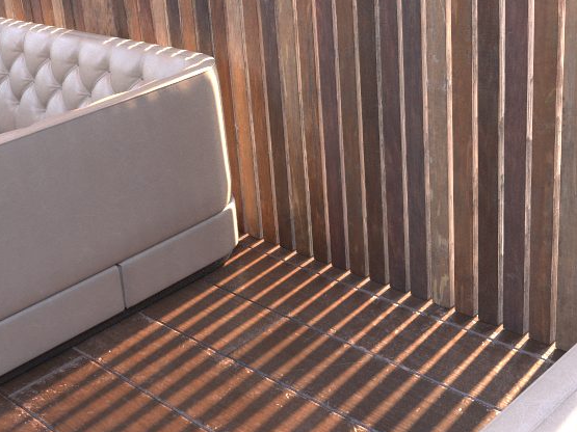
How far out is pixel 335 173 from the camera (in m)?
3.63

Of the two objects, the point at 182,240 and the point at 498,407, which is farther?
the point at 182,240

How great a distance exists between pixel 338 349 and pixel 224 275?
2.35ft

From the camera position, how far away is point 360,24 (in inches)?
129

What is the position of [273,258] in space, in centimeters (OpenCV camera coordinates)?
(-6, 18, 393)

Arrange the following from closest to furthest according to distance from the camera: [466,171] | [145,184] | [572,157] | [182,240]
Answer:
1. [572,157]
2. [466,171]
3. [145,184]
4. [182,240]

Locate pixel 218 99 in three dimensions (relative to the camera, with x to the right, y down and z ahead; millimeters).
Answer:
(-278, -468, 3659)

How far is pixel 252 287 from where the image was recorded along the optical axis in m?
3.72

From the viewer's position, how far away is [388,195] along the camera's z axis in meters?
3.48

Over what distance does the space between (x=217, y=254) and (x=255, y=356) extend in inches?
25.9

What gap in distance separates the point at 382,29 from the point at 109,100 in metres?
1.00

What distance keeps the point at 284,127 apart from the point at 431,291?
2.83ft

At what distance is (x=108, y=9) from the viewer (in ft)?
13.9

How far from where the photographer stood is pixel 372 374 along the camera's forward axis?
315cm

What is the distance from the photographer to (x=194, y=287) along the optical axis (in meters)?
3.74

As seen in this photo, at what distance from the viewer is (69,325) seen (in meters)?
3.32

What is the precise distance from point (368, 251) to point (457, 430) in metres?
0.95

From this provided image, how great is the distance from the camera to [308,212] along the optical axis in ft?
12.6

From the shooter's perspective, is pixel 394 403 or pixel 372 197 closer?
pixel 394 403

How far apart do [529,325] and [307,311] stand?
2.59 feet

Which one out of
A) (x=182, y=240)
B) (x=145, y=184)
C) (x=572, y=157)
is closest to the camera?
(x=572, y=157)

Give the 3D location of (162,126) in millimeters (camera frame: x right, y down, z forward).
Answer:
(-472, -336, 3420)

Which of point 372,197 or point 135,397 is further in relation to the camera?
point 372,197
